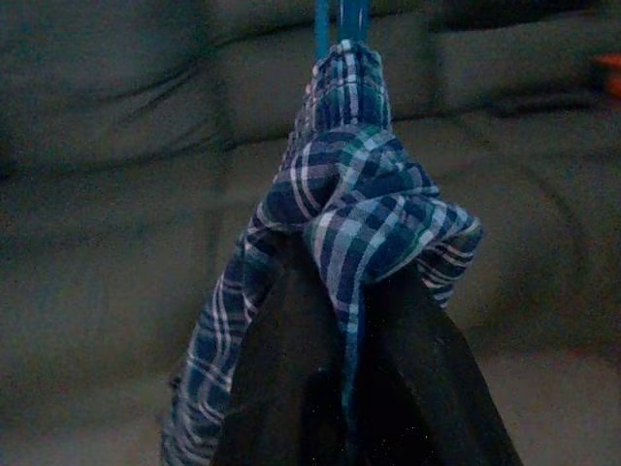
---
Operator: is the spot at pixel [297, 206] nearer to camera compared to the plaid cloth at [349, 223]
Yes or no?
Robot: No.
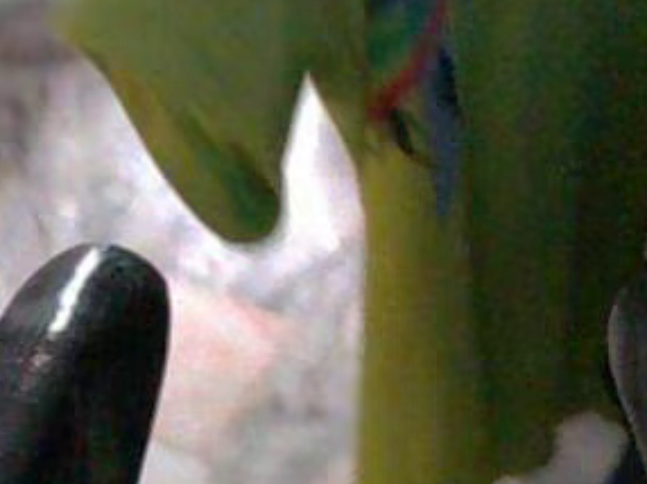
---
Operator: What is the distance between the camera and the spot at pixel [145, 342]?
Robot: Around 92 mm.
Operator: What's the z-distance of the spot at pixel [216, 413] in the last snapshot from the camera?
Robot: Around 955 mm.
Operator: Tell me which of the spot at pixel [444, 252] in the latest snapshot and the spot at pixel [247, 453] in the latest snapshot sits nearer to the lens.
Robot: The spot at pixel [444, 252] in the latest snapshot.
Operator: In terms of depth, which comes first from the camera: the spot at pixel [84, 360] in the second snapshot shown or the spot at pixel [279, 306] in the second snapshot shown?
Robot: The spot at pixel [84, 360] in the second snapshot shown.
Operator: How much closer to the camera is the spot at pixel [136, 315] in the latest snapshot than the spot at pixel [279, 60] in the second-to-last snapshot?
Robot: 781 mm.
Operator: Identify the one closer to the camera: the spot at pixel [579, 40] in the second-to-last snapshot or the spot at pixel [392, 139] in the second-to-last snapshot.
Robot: The spot at pixel [392, 139] in the second-to-last snapshot.
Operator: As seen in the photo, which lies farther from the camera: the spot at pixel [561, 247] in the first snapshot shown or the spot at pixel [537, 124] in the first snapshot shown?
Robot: The spot at pixel [537, 124] in the first snapshot shown.
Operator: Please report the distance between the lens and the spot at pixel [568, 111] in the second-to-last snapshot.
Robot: Around 835 mm.
